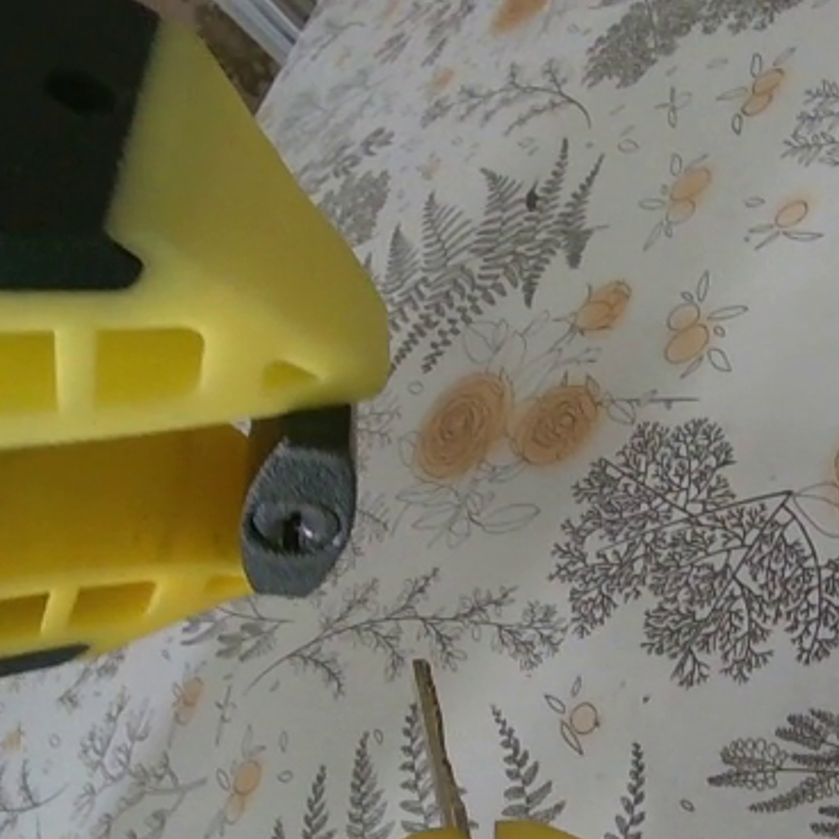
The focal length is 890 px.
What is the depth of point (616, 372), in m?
0.25
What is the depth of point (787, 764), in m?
0.17
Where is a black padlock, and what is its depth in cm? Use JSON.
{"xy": [304, 482], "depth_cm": 9.9}
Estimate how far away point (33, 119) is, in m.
0.07
